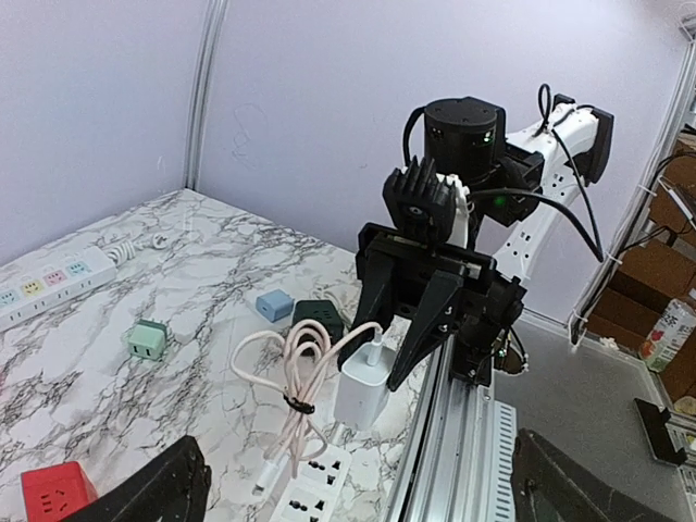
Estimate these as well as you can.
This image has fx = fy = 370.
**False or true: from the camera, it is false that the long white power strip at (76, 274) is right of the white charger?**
true

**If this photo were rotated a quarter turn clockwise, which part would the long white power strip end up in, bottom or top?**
top

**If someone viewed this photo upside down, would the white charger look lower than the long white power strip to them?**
no

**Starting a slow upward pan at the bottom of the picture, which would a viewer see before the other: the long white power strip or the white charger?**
the white charger

